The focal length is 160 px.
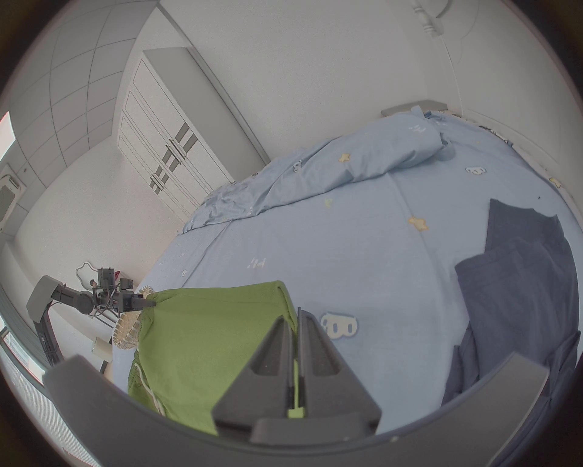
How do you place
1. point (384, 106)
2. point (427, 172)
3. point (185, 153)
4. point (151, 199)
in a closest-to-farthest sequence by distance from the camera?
point (427, 172) < point (384, 106) < point (185, 153) < point (151, 199)

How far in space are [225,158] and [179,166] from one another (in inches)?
22.16

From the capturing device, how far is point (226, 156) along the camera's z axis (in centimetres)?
118.4

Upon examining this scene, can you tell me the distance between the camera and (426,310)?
5.27 inches

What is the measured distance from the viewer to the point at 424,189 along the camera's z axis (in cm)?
24.9

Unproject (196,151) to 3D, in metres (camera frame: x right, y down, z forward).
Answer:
(-0.794, -0.693, 1.109)

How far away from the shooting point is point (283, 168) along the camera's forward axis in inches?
22.81

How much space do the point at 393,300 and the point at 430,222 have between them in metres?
0.148

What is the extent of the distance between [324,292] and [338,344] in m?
0.078

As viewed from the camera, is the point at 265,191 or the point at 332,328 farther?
the point at 265,191

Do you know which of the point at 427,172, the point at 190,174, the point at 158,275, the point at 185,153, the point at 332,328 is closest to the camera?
the point at 332,328

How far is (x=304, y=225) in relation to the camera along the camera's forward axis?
0.369 m

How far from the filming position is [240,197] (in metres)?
0.640

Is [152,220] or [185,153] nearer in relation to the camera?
[185,153]

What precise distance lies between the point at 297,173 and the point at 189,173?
137.7 centimetres

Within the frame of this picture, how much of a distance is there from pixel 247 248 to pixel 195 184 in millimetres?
1421

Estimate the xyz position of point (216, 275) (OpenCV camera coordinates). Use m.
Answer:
(-0.206, 0.115, 0.404)

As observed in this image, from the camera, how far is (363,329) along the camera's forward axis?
6.33 inches

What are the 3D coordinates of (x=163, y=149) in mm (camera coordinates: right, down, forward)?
(-1249, -826, 1171)

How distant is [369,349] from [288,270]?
0.190 m

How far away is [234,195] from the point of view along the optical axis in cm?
68.9

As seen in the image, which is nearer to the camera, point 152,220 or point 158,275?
point 158,275

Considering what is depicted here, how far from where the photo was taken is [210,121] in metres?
1.054
